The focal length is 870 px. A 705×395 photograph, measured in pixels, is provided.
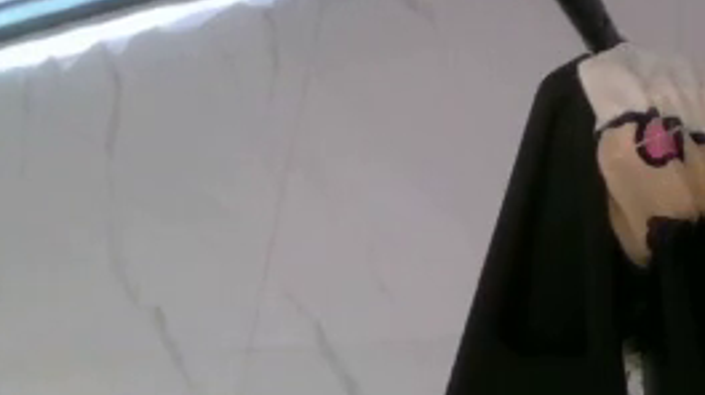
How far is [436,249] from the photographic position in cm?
149.8

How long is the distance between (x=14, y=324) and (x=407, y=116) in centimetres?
92.9

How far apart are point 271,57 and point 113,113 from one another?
42.2 cm

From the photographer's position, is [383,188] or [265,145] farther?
[265,145]

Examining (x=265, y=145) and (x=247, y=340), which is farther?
(x=265, y=145)

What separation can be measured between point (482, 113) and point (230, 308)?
58.0cm

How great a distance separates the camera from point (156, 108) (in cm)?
204.4

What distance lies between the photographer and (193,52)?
2.061 m

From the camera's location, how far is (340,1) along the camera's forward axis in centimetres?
187.9

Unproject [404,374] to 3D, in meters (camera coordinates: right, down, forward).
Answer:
(0.093, 0.283, 1.435)

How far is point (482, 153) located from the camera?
1.527 meters

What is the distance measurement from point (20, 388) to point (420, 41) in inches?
40.46

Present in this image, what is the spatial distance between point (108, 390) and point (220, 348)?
0.245 metres

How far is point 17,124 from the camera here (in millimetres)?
2282

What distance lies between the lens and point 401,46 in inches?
68.34

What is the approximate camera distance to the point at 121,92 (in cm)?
212.8

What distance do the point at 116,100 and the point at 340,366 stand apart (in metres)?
0.951

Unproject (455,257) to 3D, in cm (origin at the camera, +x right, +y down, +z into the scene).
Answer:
(17.9, 10.1, 147.0)

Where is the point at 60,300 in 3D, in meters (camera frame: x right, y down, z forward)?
(-0.569, 0.200, 1.933)

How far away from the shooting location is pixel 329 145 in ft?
5.670
